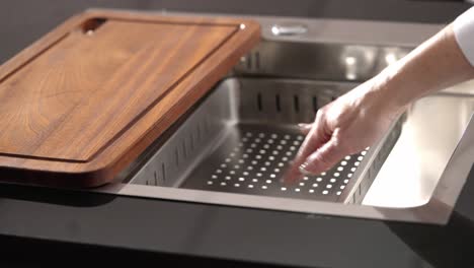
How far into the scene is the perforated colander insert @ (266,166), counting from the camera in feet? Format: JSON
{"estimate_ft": 6.7}
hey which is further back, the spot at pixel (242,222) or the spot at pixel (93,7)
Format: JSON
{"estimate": "spot at pixel (93,7)"}
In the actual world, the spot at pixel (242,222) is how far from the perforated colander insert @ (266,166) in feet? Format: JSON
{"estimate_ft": 1.3}
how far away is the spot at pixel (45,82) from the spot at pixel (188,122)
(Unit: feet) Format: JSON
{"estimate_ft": 0.7}
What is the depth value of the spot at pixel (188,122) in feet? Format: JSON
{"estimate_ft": 6.7}
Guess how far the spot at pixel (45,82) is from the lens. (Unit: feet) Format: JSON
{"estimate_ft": 6.4}
